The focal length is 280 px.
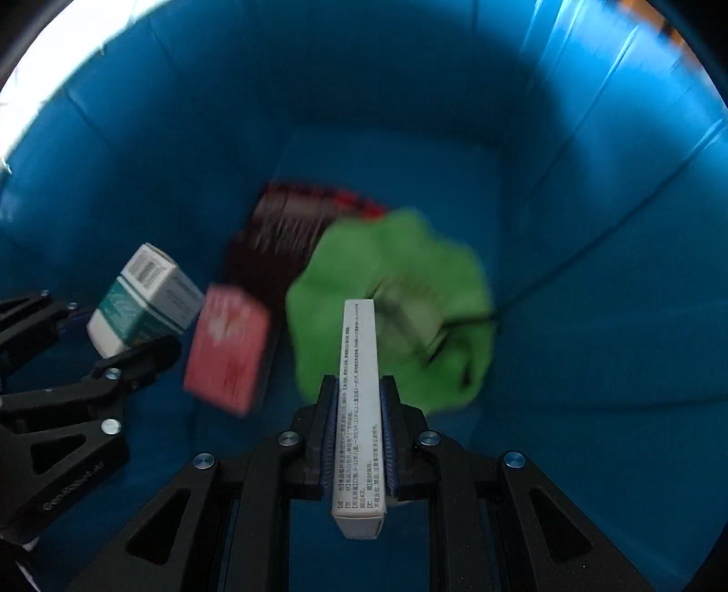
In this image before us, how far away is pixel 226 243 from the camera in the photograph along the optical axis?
302 mm

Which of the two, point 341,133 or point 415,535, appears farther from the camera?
point 341,133

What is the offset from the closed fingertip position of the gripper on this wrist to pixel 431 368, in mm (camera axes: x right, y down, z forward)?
(68, 24, 133)

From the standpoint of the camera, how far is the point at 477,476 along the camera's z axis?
65 mm

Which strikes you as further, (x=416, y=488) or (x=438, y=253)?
(x=438, y=253)

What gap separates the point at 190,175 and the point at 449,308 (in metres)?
0.30

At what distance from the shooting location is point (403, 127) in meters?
0.33

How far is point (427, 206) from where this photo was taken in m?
0.30

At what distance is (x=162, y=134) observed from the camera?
176mm

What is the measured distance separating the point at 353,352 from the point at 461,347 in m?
0.17

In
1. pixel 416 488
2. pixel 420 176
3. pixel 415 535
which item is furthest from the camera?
pixel 420 176

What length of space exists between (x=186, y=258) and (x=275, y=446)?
0.827ft

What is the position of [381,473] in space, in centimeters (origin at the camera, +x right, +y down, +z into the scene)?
(0.7, 5.3, 7.8)

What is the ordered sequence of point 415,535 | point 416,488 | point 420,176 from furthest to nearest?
point 420,176, point 415,535, point 416,488

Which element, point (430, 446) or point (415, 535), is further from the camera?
point (415, 535)

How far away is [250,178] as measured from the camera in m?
0.31

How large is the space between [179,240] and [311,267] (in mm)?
143

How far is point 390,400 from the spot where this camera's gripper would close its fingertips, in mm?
29

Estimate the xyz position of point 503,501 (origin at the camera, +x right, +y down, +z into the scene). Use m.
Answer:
(0.038, 0.052, 0.054)

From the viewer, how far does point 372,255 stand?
273 millimetres

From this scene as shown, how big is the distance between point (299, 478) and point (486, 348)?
243mm

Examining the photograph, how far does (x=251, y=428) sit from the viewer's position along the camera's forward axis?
268mm

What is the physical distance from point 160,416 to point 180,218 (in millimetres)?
205

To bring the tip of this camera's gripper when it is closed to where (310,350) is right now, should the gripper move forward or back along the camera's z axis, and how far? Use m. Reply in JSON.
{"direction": "forward", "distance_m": 0.117}

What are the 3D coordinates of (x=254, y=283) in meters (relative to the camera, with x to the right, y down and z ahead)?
(-0.110, -0.025, 0.279)

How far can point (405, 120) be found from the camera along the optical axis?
0.31 m

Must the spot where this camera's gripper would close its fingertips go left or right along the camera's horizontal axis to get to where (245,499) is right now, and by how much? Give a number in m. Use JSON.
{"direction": "left", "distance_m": 0.029}
